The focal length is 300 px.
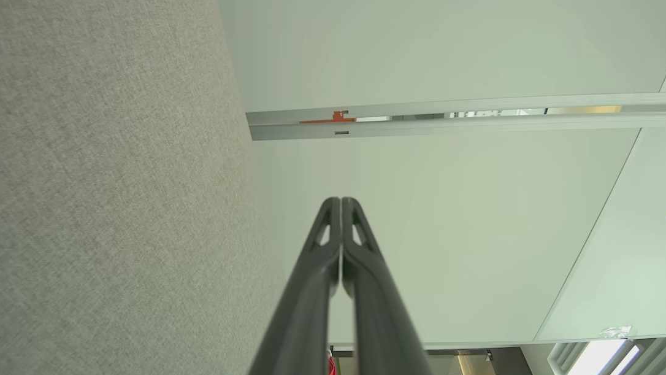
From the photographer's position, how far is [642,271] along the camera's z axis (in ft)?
3.07

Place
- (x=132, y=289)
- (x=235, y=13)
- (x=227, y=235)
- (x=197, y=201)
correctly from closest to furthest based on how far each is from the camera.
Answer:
(x=132, y=289) → (x=197, y=201) → (x=227, y=235) → (x=235, y=13)

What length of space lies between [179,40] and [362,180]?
61.4 cm

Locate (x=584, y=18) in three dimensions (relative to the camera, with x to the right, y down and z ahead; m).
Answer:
(0.513, -0.345, 0.586)

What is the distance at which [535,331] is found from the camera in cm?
113.7

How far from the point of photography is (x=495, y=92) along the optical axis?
675mm

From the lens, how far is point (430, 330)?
1.16 metres

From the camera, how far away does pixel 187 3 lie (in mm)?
267

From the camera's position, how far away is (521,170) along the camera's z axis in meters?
0.78

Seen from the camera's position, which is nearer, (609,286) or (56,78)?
(56,78)

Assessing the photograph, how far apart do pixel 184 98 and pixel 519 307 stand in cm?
125.6

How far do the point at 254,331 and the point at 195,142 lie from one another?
25.7 centimetres

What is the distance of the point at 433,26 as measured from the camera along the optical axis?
611mm

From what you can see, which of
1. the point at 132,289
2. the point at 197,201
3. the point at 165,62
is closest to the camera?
the point at 132,289

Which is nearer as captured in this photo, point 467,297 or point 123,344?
point 123,344

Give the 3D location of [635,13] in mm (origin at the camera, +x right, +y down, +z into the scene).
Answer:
(617, -355, 574)

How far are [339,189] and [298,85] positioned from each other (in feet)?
0.98

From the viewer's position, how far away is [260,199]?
0.45 metres

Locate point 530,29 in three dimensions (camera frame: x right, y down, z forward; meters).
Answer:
(0.408, -0.327, 0.604)

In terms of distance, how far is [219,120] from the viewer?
0.32 m

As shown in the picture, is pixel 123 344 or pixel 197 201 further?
pixel 197 201

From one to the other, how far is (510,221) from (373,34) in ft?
2.13

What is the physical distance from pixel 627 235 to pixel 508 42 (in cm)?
73.6
